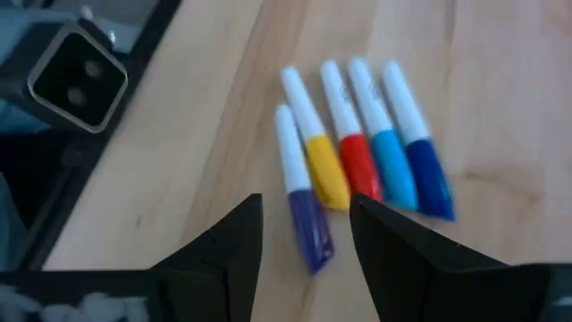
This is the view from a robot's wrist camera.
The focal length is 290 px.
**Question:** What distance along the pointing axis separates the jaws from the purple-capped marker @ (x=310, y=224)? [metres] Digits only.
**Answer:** 0.015

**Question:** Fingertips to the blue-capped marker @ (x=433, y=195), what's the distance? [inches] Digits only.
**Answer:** 2.3

